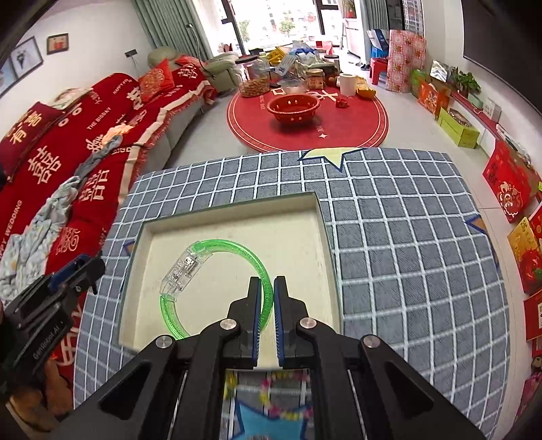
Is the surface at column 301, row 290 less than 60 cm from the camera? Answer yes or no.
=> Yes
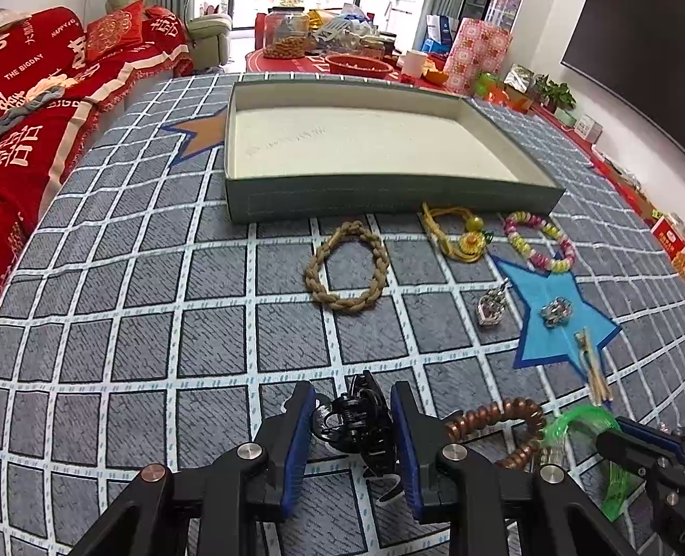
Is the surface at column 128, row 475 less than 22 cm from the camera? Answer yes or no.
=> Yes
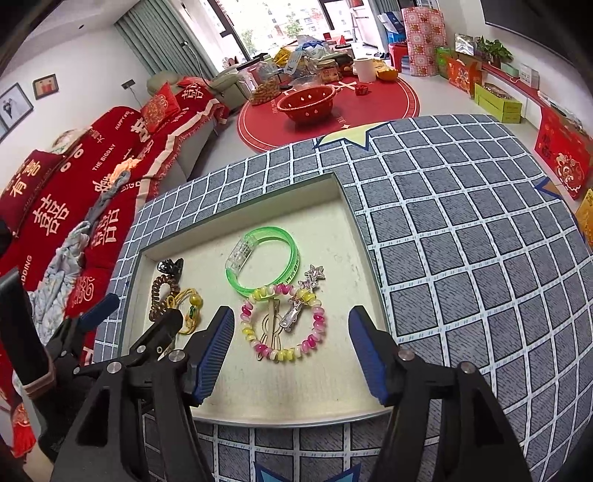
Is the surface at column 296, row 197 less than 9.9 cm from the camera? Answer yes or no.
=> No
